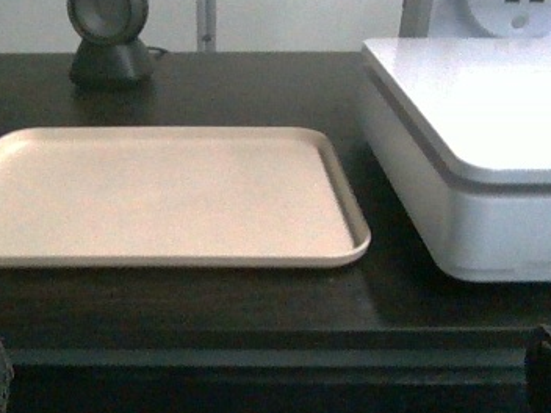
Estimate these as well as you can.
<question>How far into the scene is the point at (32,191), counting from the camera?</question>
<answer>0.49 m.</answer>
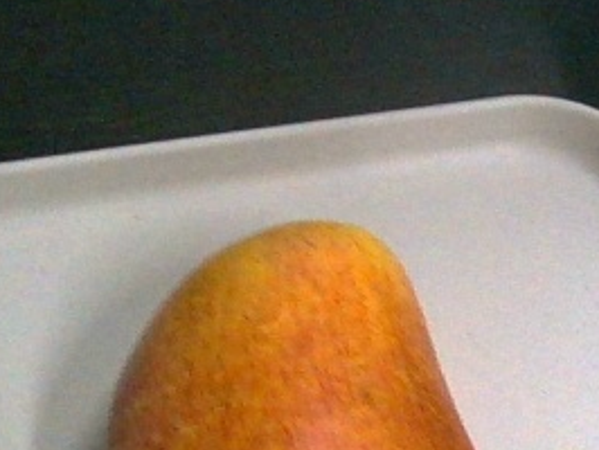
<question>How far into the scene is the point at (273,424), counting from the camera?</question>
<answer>0.12 m.</answer>
